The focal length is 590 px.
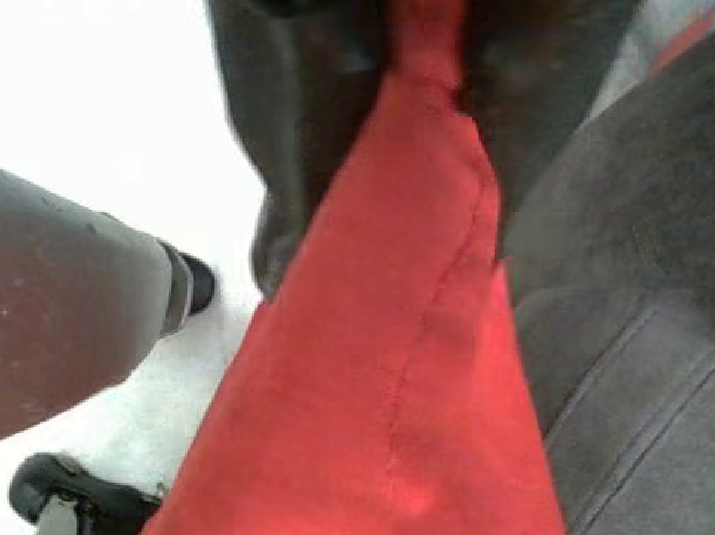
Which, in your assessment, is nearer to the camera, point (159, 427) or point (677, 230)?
point (677, 230)

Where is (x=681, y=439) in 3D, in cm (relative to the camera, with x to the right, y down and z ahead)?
(14.7, 7.8, 26.7)

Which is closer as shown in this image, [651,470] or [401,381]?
[401,381]

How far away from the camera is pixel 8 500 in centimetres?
60.2

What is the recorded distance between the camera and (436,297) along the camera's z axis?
61mm

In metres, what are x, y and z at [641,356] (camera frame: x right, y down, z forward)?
(0.140, 0.044, 0.291)

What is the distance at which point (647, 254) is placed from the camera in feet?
1.12

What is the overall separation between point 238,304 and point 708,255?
17.71 inches

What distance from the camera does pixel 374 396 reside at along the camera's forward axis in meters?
0.06

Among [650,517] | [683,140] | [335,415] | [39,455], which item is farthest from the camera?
[39,455]

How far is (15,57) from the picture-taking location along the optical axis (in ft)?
2.00

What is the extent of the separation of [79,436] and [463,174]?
0.63 metres

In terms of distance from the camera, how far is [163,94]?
0.63 metres

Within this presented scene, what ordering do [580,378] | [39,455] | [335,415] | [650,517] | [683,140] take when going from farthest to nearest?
1. [39,455]
2. [683,140]
3. [580,378]
4. [650,517]
5. [335,415]

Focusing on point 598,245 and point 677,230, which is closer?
point 677,230

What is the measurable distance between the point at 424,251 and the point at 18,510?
65.5 cm

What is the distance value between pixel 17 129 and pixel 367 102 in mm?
665

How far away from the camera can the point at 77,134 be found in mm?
614

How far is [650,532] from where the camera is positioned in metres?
0.26

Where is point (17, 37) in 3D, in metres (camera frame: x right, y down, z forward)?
(-0.363, -0.245, 0.612)

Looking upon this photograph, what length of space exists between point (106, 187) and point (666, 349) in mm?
545

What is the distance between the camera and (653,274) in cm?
32.8

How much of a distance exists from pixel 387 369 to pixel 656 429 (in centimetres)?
26.1
